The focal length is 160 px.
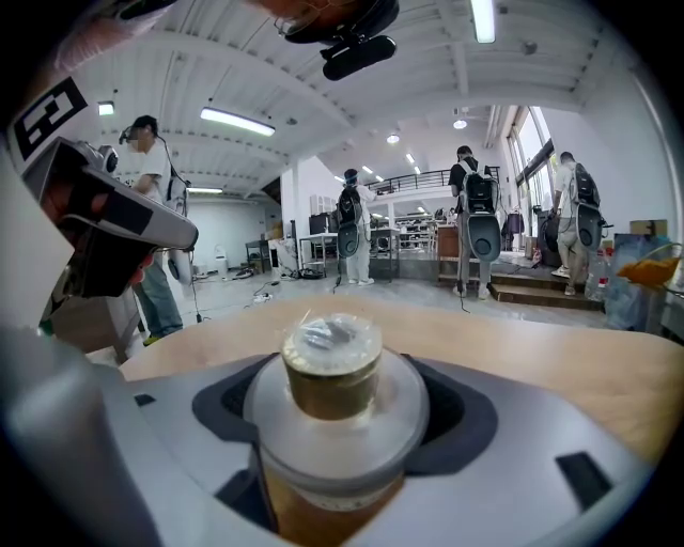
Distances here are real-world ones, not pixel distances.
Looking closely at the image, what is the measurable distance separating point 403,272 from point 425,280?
13.79 inches

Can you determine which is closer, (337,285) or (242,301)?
(242,301)

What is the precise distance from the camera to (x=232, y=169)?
10.419 feet

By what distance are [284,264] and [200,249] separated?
3.38 metres

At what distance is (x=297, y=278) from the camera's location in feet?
9.17

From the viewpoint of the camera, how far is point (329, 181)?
4.80 metres

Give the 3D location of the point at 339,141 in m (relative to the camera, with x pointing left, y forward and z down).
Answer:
(0.037, 2.430, -2.456)

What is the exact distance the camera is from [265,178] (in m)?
3.70

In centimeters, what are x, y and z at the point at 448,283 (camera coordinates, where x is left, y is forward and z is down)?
(-134.4, 182.2, 8.3)

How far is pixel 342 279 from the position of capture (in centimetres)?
253.9

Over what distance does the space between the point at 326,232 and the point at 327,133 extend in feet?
6.24

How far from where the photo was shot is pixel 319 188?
437.5 centimetres

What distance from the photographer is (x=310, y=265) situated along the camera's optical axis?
10.421ft

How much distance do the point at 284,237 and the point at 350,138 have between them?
2661 mm

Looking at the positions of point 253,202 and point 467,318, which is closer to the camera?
point 467,318

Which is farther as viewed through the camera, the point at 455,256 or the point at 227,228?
the point at 227,228

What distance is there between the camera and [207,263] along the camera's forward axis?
14.260 feet

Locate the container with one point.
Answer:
[332,395]
